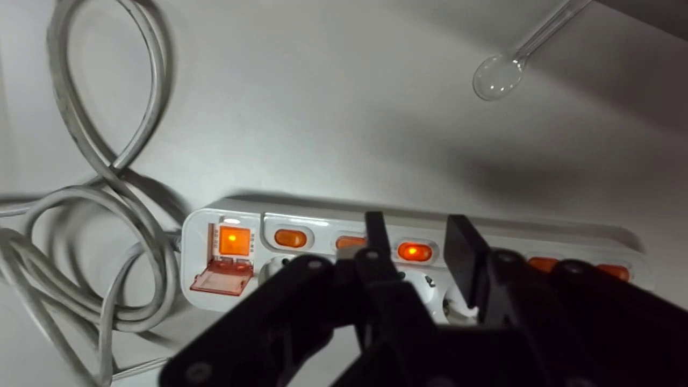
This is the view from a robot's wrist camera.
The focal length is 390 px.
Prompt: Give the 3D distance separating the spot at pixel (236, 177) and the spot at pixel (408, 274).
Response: 14.7 centimeters

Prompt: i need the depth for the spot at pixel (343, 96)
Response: 28.4 centimeters

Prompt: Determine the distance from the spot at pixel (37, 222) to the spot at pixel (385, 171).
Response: 28.1 centimeters

